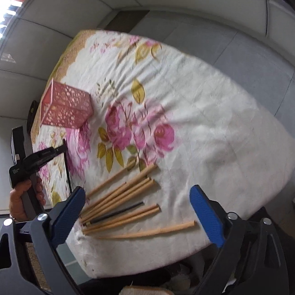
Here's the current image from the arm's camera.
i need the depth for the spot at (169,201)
About 7.0 inches
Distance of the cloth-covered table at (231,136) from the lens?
About 5.5 inches
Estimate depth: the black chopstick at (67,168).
About 12.8 inches
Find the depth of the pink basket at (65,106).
About 8.8 inches
